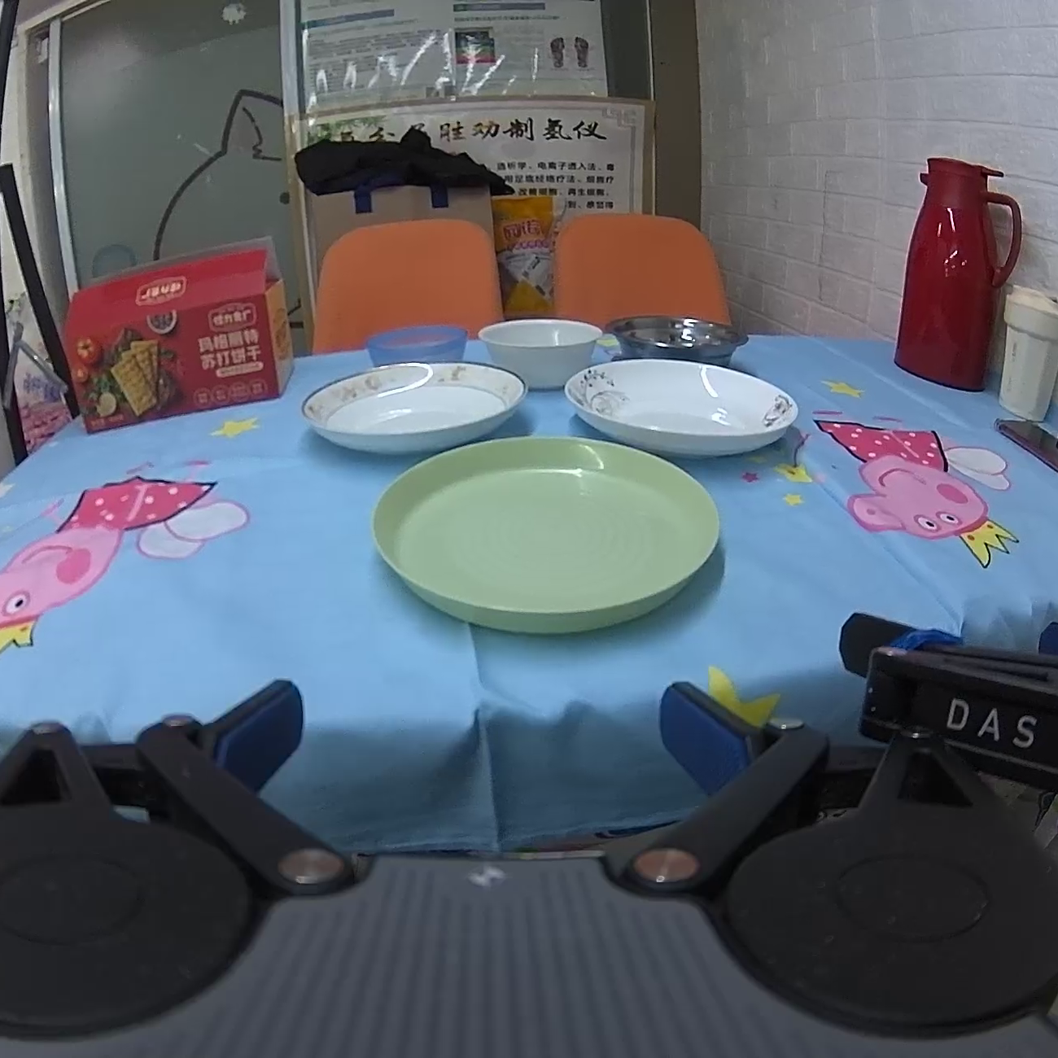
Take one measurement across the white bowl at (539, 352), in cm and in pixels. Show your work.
Physical span ≈ 9.4 cm
Edges: (488, 354), (593, 354)
Span in the image = 593 - 488 = 105 px
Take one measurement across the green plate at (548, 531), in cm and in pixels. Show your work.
Physical span ≈ 17.6 cm
Edges: (372, 535), (720, 535)
Span in the image = 720 - 372 = 348 px
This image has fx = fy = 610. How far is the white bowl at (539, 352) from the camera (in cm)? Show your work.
Depth = focal length · physical span / span in the image = 610 · 9.4 / 105 = 54.6 cm
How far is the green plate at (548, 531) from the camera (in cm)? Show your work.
Depth = focal length · physical span / span in the image = 610 · 17.6 / 348 = 30.9 cm
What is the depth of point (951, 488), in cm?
36.0
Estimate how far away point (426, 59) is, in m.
1.180
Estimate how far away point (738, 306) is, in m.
1.334
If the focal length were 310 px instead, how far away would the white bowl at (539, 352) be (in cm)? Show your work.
Depth = focal length · physical span / span in the image = 310 · 9.4 / 105 = 27.8 cm
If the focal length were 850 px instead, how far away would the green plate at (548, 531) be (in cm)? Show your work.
Depth = focal length · physical span / span in the image = 850 · 17.6 / 348 = 43.0 cm
